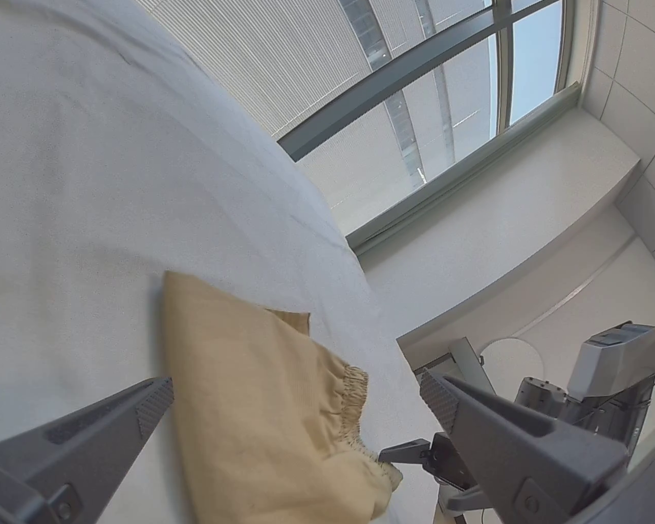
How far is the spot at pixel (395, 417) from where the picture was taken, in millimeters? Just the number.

527

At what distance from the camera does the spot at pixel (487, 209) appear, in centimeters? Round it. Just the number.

188

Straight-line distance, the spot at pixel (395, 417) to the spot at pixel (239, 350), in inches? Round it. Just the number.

19

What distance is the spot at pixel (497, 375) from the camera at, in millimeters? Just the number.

2146

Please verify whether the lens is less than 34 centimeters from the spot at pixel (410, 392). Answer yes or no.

No.

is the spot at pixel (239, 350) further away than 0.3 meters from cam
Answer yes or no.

No.

